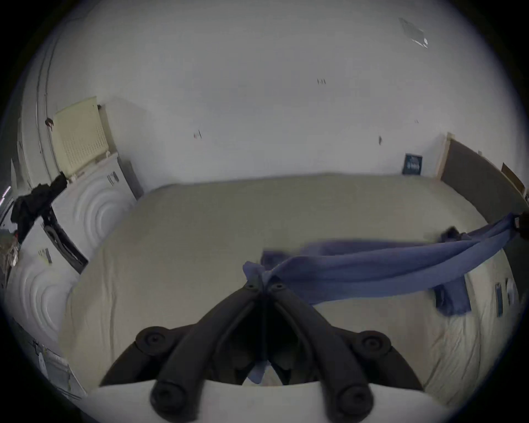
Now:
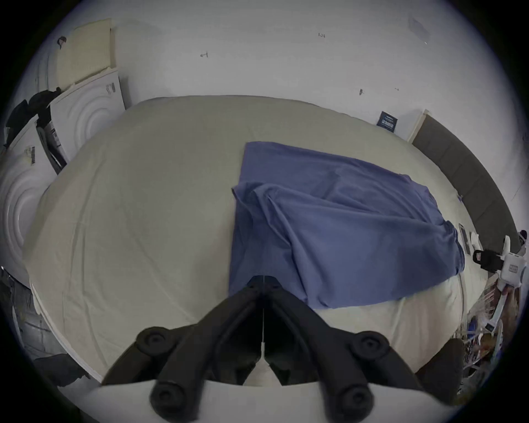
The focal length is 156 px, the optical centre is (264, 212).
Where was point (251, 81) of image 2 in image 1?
[255, 159]
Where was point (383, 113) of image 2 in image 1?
[407, 156]
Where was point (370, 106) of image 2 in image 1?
[392, 153]
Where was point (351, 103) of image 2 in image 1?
[372, 157]
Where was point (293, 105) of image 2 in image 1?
[306, 189]
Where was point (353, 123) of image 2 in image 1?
[380, 193]
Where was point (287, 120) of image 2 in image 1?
[300, 241]
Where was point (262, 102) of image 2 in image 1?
[270, 192]
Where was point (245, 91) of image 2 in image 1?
[251, 172]
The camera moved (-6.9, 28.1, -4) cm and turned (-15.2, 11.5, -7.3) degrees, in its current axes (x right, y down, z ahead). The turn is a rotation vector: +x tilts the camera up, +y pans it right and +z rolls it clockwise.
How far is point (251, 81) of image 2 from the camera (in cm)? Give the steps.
Match in image 1: (255, 159)
Lens distortion: too large to triangulate
Depth by eye: about 69.6 cm
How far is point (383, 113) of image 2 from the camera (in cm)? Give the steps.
Match in image 1: (407, 156)
Lens distortion: too large to triangulate
Depth by eye: about 74.3 cm
